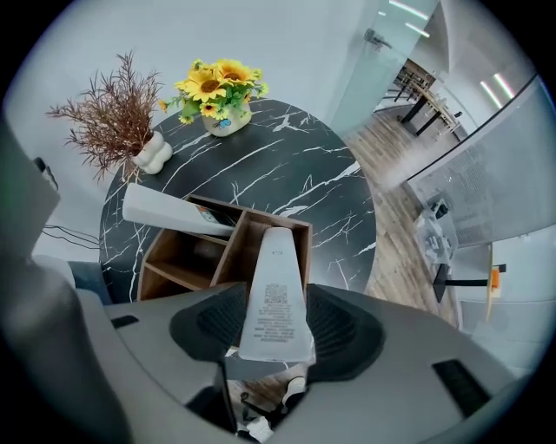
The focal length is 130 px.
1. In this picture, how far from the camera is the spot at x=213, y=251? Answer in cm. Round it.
23 cm.
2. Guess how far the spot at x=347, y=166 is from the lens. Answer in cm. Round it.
29 cm.
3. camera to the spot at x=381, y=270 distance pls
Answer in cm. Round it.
94 cm.
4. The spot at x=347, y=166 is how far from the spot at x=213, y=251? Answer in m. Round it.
0.36 m.
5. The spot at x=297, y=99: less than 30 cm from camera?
No.
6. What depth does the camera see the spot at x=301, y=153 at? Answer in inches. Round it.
12 in.
